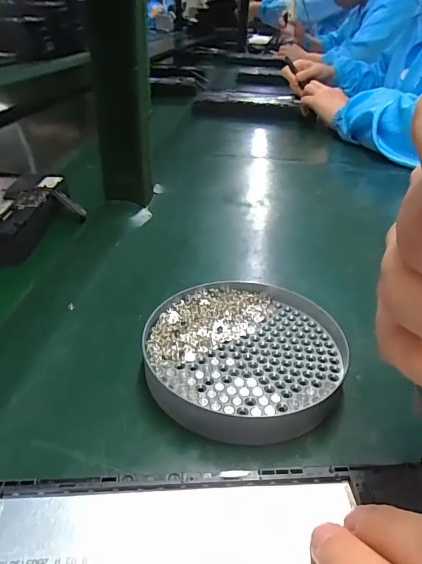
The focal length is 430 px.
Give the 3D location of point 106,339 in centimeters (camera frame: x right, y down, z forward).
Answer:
(-6.5, 3.6, 26.6)

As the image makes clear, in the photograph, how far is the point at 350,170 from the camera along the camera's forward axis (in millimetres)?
587

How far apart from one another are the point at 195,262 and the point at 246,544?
22.6cm

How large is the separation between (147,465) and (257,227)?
0.269 m

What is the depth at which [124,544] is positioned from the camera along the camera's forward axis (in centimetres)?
14.5

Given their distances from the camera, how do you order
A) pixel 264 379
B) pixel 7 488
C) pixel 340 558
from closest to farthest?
pixel 340 558, pixel 7 488, pixel 264 379

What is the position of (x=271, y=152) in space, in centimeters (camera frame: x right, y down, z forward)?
(9.0, -19.4, 64.0)

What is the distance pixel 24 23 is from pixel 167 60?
24.46 inches

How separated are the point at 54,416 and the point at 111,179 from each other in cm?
25.4

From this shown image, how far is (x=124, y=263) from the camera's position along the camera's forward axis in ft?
1.127

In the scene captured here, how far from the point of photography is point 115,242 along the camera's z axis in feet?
1.226

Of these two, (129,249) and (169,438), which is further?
(129,249)

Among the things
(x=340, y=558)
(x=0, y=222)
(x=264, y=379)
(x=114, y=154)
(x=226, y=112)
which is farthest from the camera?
(x=226, y=112)

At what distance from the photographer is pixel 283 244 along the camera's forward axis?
15.06 inches

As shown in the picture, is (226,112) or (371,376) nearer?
(371,376)

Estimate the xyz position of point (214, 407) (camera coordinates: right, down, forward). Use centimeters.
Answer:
(0.2, 6.2, 21.1)

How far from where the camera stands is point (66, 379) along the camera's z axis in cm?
23.8

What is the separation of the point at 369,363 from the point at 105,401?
153mm

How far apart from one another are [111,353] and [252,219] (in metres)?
0.224

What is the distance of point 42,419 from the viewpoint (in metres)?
0.214

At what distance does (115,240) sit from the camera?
0.376 meters

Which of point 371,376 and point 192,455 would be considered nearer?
point 192,455

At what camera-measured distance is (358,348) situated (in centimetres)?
26.7
